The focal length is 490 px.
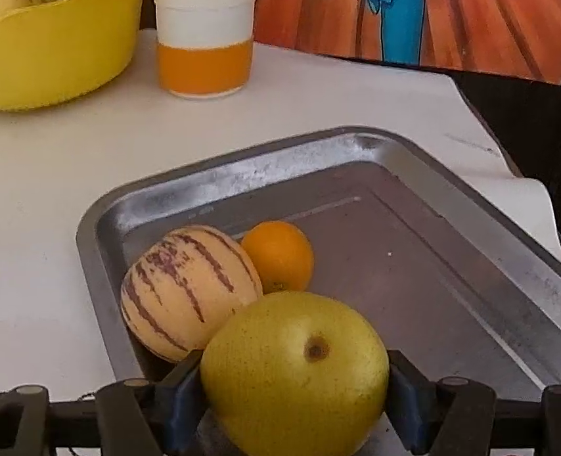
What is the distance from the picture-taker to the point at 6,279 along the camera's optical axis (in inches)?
8.46

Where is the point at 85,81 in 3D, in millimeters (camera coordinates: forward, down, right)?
(349, -115, -153)

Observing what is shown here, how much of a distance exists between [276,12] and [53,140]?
1.537 ft

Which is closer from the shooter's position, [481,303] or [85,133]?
[481,303]

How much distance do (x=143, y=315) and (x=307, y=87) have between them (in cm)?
29.5

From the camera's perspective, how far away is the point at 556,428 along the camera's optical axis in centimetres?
7.1

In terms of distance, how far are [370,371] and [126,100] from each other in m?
0.325

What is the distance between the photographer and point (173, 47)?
1.147 feet

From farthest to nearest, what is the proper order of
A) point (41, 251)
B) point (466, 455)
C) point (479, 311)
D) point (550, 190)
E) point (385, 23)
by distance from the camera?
point (550, 190), point (385, 23), point (41, 251), point (479, 311), point (466, 455)

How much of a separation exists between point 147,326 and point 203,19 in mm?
252

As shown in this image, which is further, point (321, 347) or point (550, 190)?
point (550, 190)

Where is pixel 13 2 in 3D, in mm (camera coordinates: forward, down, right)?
(279, -159, -188)

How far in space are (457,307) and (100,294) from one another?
0.160m

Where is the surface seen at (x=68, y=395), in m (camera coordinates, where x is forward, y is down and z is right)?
(0.170, 0.065, -0.084)

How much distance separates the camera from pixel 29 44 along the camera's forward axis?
11.43 inches

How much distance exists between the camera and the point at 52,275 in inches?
8.66

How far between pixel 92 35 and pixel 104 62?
0.032 meters

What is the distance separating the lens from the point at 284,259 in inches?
7.73

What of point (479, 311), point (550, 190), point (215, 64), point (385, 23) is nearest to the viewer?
point (479, 311)

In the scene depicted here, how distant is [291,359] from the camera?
113 mm

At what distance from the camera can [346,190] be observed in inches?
10.93

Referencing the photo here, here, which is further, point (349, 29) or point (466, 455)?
point (349, 29)

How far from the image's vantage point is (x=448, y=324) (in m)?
0.204
